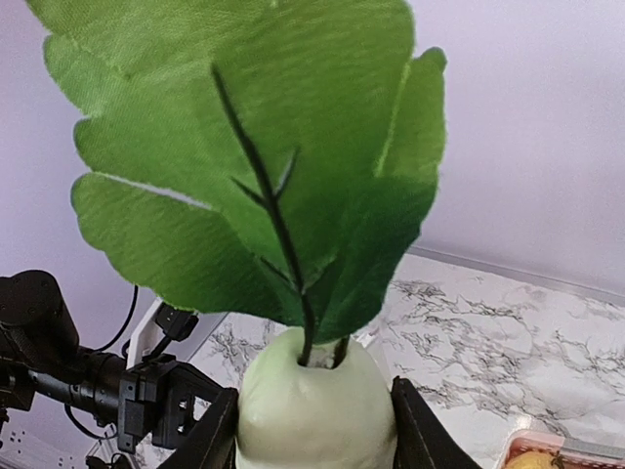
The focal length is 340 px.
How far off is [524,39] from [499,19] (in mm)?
33

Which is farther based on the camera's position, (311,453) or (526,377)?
(526,377)

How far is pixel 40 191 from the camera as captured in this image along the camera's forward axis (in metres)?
0.523

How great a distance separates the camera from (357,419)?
7.0 centimetres

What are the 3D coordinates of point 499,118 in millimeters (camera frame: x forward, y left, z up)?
(347, -238, 137)

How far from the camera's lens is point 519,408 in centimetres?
34.7

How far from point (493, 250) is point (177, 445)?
1.770 ft

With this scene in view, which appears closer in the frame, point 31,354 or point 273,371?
point 273,371

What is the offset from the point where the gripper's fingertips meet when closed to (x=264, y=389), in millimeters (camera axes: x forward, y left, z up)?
(-20, 11, 14)

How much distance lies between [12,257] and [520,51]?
0.874 meters

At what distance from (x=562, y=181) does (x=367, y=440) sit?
427mm

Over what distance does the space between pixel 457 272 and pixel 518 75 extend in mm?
364

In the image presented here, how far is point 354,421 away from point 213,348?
71.8 centimetres

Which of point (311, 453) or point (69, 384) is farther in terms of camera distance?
point (69, 384)

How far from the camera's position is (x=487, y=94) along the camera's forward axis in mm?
334

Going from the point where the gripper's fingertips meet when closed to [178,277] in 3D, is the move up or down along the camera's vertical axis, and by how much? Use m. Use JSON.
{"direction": "up", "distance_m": 0.043}

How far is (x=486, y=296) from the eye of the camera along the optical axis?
1.623 feet

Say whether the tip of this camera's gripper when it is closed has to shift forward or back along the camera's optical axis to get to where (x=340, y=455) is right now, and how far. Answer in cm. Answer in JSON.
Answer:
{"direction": "back", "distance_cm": 2.7}

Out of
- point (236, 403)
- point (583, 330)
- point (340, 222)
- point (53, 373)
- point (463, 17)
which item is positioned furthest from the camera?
point (583, 330)

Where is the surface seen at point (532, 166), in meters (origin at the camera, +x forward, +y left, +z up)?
(0.358, -0.293, 0.083)

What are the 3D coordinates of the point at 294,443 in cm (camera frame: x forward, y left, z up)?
(6.7, 0.2, -4.8)

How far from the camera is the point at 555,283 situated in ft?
1.433

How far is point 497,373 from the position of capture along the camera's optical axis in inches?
15.71

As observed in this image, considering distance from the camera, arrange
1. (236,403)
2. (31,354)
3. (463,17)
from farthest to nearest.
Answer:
(463,17)
(31,354)
(236,403)

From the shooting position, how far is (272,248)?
0.062m

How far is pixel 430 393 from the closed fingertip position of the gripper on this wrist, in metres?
0.428

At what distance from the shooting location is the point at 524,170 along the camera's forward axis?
371 millimetres
